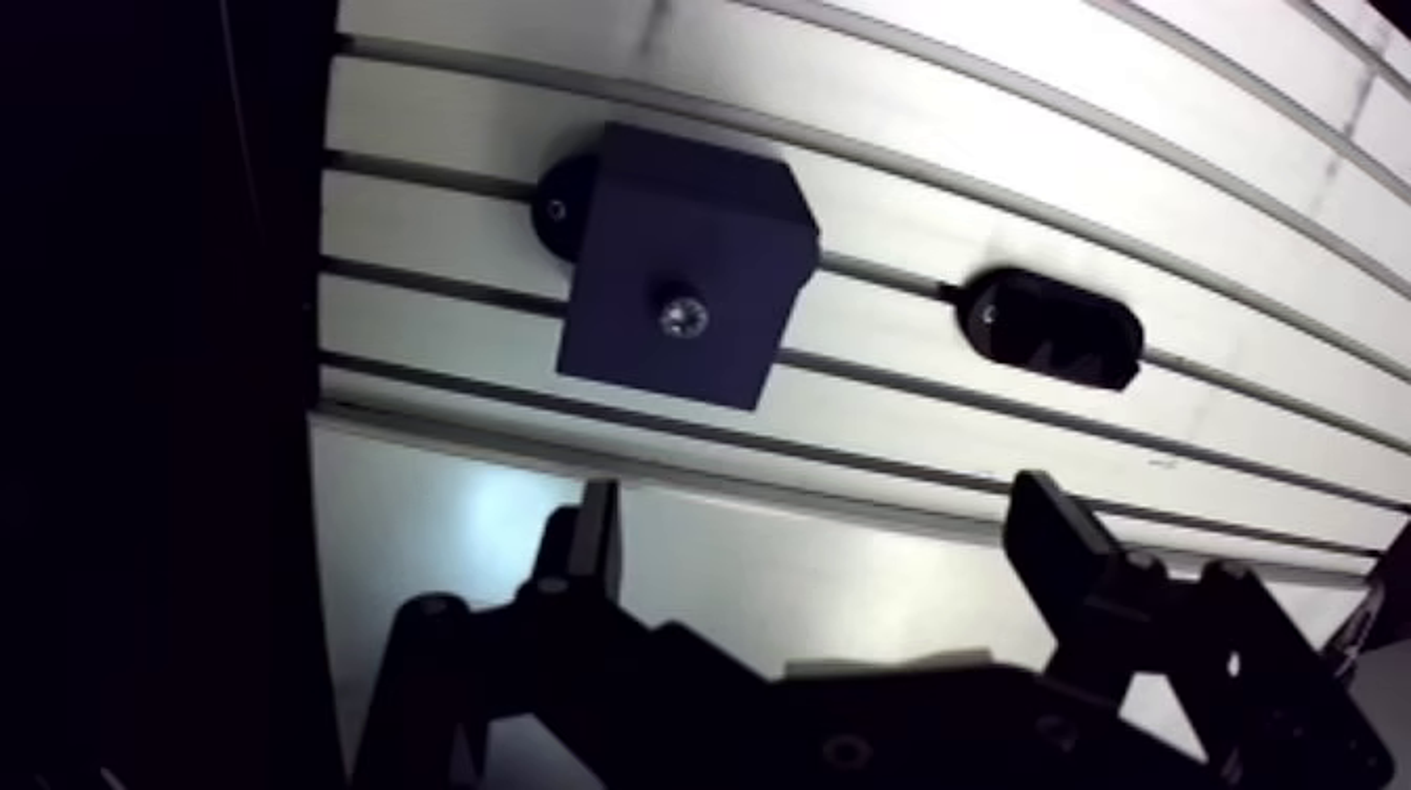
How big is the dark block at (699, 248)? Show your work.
True size: about 9.4 cm
Edge pixels: (668, 393), (721, 149)
Size in the image = sqrt((721 - 668)^2 + (393 - 149)^2) = 250 px
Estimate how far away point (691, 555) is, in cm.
42.2
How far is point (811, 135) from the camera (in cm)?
31.2
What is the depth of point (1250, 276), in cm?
33.7
